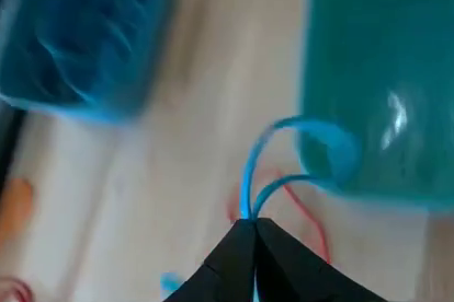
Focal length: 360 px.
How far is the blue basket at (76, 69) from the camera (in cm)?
25.8
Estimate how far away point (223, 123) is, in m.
0.26
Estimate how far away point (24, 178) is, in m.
0.30
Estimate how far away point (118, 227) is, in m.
0.26
